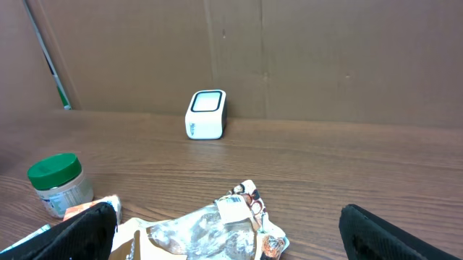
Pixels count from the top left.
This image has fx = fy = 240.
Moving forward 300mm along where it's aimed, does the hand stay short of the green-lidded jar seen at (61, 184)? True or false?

False

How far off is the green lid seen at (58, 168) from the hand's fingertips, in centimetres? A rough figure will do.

About 36cm.

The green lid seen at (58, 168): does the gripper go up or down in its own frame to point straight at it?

For pointing at the green lid seen at (58, 168), the required vertical shift in the tool frame is down.

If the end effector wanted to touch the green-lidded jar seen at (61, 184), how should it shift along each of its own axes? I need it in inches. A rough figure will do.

Move the gripper 10in to the left, 6in down and 8in forward.

